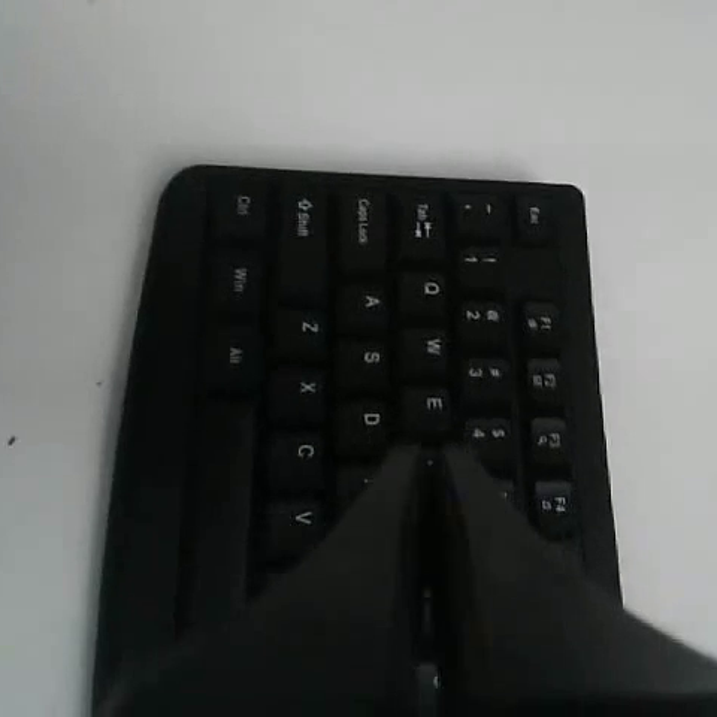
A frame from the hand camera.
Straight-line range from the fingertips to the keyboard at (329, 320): 11.8 centimeters.
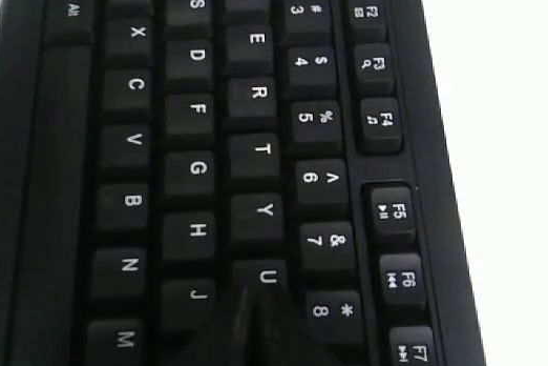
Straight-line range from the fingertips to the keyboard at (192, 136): 6.7 centimeters.
